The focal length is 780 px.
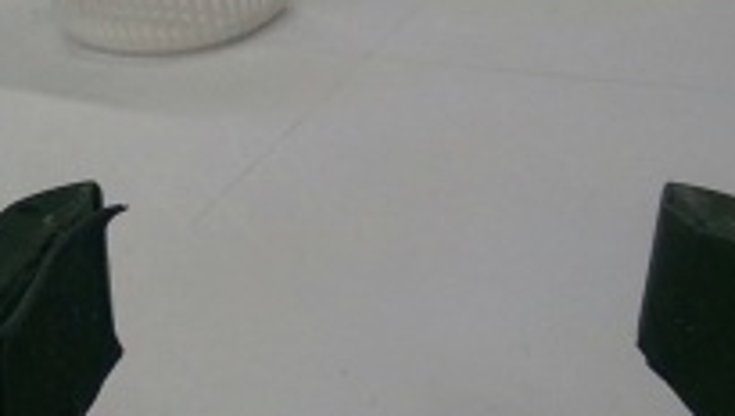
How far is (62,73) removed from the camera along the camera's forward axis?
366mm

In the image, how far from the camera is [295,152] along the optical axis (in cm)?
28.4

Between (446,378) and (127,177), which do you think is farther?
(127,177)

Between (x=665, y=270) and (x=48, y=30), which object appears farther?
(x=48, y=30)

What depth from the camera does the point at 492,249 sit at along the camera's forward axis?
228mm

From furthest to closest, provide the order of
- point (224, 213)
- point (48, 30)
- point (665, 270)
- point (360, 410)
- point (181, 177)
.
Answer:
point (48, 30)
point (181, 177)
point (224, 213)
point (360, 410)
point (665, 270)

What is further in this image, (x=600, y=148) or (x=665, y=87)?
(x=665, y=87)

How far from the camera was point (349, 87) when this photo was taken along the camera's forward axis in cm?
32.4

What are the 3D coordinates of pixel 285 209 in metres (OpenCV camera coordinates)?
(-0.027, 0.001, 0.254)

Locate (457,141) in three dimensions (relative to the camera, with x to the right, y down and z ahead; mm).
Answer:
(31, -24, 281)

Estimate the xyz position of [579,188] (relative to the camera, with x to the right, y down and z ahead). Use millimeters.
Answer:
(66, -6, 251)

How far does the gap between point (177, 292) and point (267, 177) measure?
0.208 ft

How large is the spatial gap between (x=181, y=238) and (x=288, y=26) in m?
0.177

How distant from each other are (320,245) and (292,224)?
0.051 ft

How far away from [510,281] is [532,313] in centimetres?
1.4

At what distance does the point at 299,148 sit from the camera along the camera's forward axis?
0.938 ft

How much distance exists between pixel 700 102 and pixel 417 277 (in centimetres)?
13.9

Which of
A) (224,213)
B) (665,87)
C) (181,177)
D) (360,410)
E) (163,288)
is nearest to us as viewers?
(360,410)

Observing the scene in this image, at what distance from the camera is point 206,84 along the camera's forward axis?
0.341 meters

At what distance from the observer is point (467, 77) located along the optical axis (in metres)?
0.323

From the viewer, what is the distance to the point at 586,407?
0.588 feet

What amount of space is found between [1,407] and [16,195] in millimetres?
229

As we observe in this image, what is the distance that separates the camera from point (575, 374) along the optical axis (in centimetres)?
18.7
